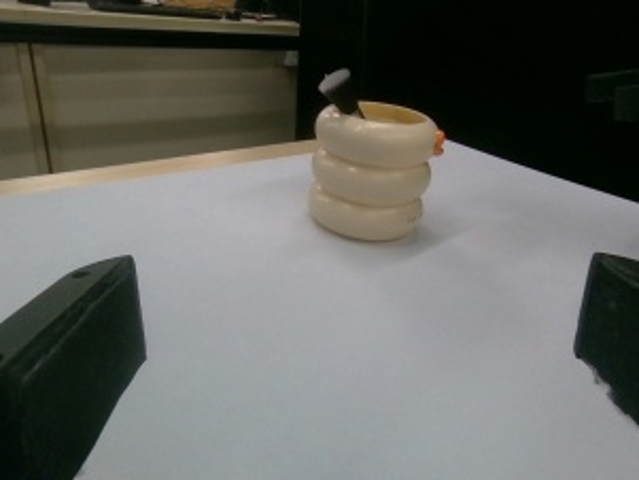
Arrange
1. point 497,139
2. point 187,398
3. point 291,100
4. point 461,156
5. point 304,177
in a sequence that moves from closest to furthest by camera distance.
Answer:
1. point 187,398
2. point 304,177
3. point 461,156
4. point 497,139
5. point 291,100

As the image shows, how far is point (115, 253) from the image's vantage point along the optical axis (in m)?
0.329

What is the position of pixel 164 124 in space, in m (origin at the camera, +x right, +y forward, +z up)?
(-0.549, 1.621, 0.410)

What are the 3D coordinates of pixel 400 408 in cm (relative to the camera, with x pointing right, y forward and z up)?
(4.0, 23.0, -8.5)

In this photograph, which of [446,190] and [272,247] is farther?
[446,190]

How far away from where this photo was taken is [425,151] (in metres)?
0.358

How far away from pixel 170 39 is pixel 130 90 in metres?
0.421

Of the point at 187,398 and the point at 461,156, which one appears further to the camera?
the point at 461,156

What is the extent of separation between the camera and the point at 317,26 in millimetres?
1438

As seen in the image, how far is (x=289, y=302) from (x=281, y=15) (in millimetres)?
1678

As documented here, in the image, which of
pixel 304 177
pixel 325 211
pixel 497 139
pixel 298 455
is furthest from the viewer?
pixel 497 139

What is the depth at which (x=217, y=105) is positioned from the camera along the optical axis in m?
1.735

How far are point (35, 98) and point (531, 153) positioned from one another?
4.430 ft

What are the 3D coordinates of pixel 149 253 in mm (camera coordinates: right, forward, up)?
(-124, 335, -10)

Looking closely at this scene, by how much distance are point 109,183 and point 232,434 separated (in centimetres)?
31.5

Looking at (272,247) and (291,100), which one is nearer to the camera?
(272,247)

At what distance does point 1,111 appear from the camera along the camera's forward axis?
4.150ft

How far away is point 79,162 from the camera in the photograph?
147.6cm

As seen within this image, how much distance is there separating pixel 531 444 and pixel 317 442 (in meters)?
0.103

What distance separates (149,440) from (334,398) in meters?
0.089

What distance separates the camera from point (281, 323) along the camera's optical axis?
11.02 inches

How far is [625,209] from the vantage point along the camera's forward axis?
0.532 m

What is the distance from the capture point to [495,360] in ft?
0.895
